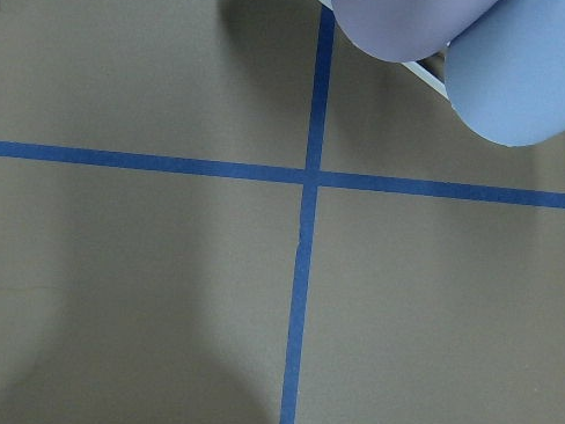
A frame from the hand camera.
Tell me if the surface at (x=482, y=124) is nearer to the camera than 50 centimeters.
yes
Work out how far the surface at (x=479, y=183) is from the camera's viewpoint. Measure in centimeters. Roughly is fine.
36 centimeters
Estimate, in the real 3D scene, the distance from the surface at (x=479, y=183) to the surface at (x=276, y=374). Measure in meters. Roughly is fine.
0.19 meters
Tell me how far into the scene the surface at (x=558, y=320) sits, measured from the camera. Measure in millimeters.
362 millimeters
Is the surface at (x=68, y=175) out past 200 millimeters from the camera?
yes
